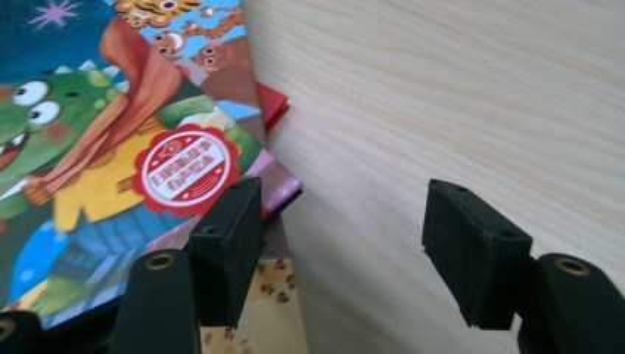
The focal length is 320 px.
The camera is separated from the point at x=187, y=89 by 11.1 cm.
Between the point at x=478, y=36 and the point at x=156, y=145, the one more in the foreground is the point at x=156, y=145.
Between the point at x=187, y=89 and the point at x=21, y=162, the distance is 5.3 cm.
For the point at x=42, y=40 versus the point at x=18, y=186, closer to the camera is the point at x=18, y=186.
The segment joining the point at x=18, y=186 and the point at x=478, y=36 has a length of 23.7 cm.
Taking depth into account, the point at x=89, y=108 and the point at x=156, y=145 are 2.7 cm apart.
